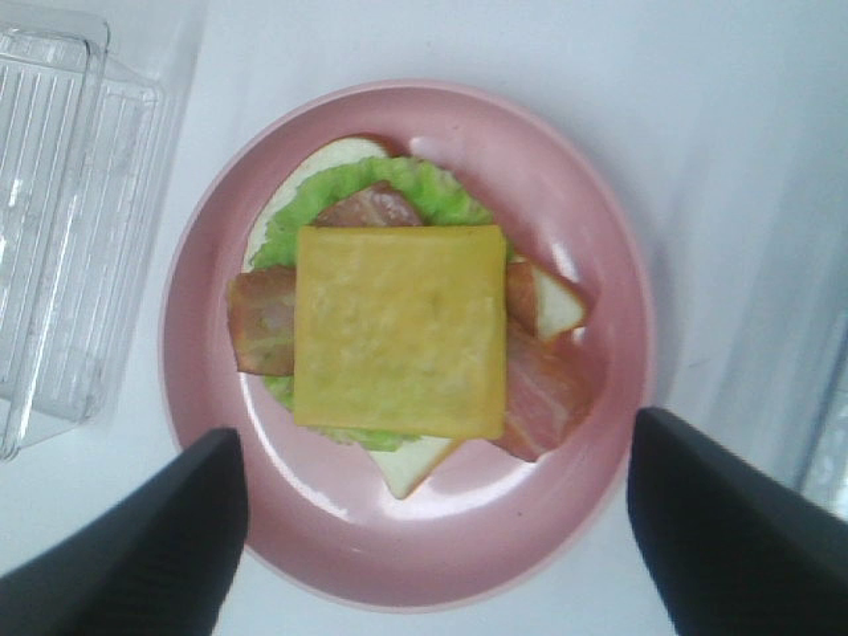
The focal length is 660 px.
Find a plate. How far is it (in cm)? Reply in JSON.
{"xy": [493, 516], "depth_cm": 27.5}
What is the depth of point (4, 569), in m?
0.35
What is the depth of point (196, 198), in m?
0.32
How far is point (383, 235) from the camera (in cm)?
25.3
